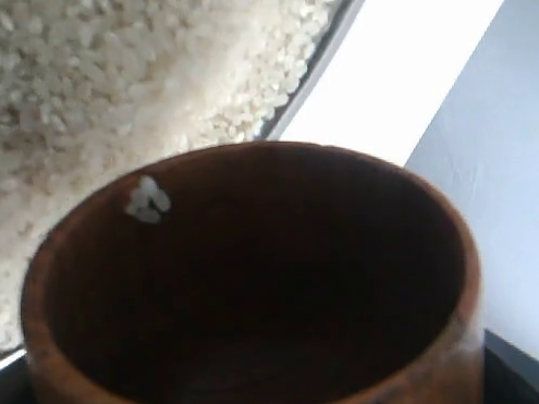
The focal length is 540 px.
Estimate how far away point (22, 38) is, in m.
0.098
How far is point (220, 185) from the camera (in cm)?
11.0
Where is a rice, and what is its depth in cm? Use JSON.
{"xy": [44, 98], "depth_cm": 10.6}
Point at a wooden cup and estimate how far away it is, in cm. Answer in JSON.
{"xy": [261, 356], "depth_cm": 12.4}
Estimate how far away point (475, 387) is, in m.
0.081
